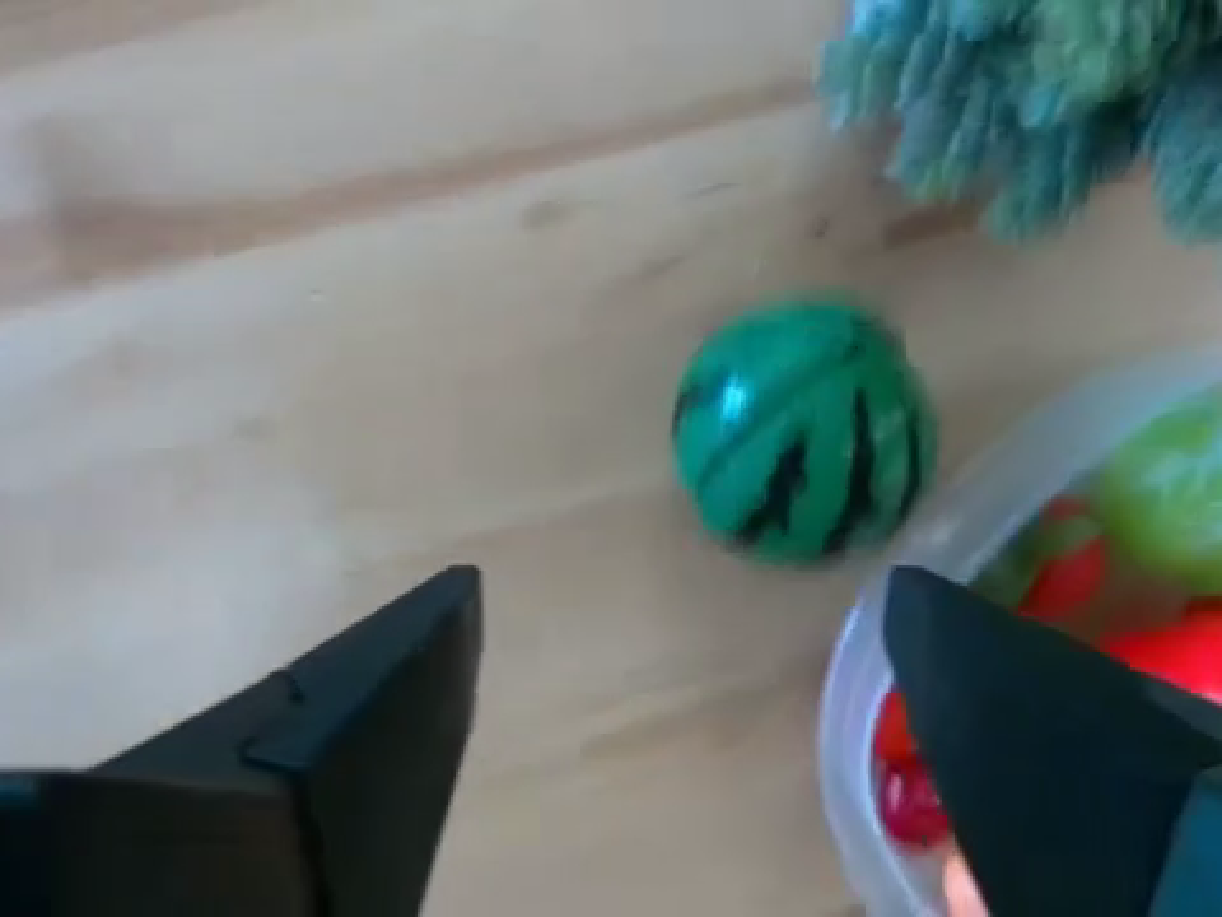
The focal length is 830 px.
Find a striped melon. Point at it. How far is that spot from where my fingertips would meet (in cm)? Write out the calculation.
Where the fingertips would meet: pixel (704, 610), depth ~ 11.0 cm
Striped melon: pixel (798, 426), depth ~ 19.1 cm
Ahead = object depth - fingertip depth = 19.1 - 11.0 = 8.1 cm
Right of the fingertips ~ 2.9 cm
Down from the fingertips ~ -2.8 cm
Straight-line distance = sqrt(ahead**2 + right**2 + down**2) = sqrt(8.1**2 + 2.9**2 + (-2.8)**2) = 9.0 cm
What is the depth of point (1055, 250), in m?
0.239
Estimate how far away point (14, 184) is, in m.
0.220
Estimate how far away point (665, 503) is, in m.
0.237
